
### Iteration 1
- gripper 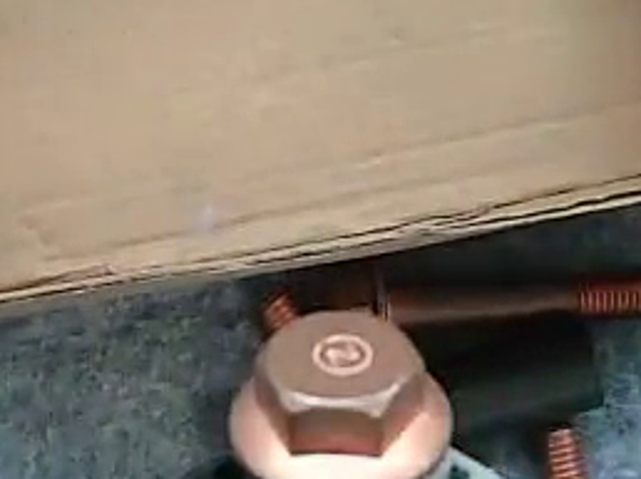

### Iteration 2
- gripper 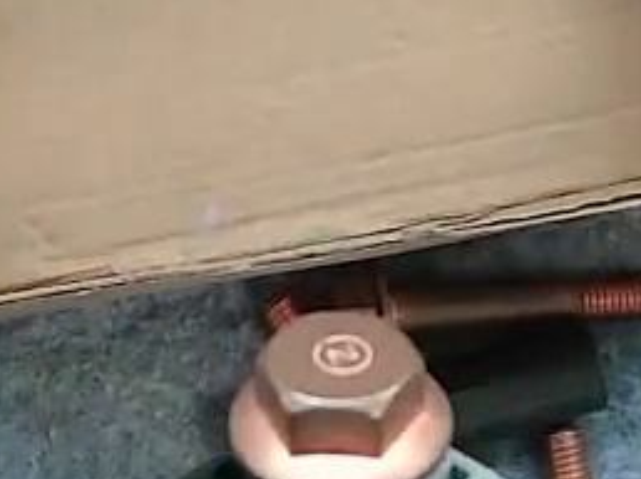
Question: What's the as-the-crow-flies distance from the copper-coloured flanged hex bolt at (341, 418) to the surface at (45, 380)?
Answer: Close to 12.8 centimetres.

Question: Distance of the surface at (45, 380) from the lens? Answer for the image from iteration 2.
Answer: Looks like 22.1 centimetres.

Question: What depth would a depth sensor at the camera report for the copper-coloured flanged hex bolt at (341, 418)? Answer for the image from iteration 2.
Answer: Approximately 10.6 centimetres.

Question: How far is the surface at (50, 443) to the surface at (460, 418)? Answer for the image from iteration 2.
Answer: Somewhere around 8.2 centimetres.

